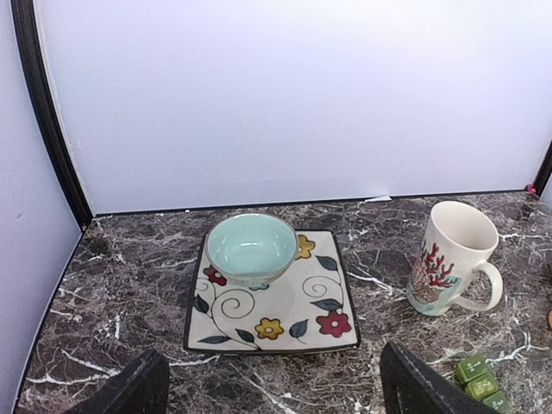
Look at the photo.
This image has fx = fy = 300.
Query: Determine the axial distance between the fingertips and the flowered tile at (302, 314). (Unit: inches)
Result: 8.3 inches.
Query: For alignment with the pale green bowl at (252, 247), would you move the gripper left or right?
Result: Left.
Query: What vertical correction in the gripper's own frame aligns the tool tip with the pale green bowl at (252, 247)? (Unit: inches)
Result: 5.1 inches down.
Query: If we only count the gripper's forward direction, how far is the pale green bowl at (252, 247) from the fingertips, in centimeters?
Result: 28.7 centimeters.
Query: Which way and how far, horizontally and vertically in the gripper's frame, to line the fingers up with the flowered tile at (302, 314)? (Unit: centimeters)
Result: 3.9 centimeters right, then 18.1 centimeters down.
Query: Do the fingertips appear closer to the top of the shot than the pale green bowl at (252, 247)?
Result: No.
